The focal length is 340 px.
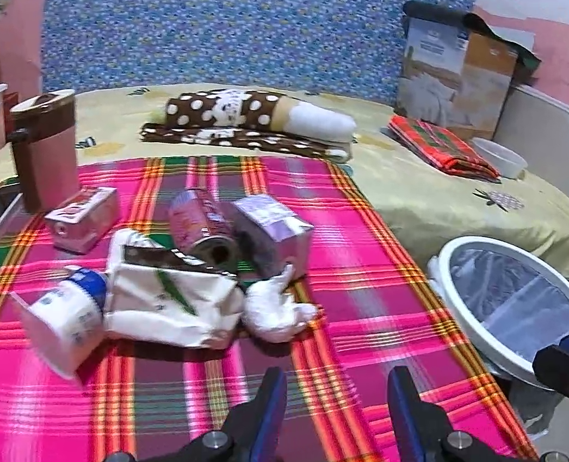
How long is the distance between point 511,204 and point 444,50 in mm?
687

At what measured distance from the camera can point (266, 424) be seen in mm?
81

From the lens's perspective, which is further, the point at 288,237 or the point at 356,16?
the point at 356,16

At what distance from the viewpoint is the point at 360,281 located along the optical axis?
29.4 centimetres

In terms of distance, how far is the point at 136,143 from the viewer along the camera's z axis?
0.723 metres

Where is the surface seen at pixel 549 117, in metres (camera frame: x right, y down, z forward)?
(0.978, -0.501, 0.953)

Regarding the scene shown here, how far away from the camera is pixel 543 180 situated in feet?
3.320

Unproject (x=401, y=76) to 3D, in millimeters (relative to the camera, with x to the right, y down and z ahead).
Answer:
(492, -722, 1352)

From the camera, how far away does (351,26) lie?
124.8cm

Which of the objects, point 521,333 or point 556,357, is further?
point 521,333

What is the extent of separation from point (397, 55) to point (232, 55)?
0.726 m

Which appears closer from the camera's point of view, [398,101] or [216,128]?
[216,128]

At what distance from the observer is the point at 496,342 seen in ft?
0.775

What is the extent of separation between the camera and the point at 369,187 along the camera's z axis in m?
0.659

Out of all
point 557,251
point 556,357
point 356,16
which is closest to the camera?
point 556,357

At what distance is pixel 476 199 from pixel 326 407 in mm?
721

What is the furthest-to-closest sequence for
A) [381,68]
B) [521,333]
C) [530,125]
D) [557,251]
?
[381,68] → [530,125] → [557,251] → [521,333]

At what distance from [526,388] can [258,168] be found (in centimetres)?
40.9

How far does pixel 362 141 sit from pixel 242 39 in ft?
2.381

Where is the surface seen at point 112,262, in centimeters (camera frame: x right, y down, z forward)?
(-14.3, 2.0, 25.2)

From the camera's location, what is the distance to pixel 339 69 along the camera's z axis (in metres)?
1.358

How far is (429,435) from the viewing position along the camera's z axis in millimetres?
69

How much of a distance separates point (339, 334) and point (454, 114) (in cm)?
118.3
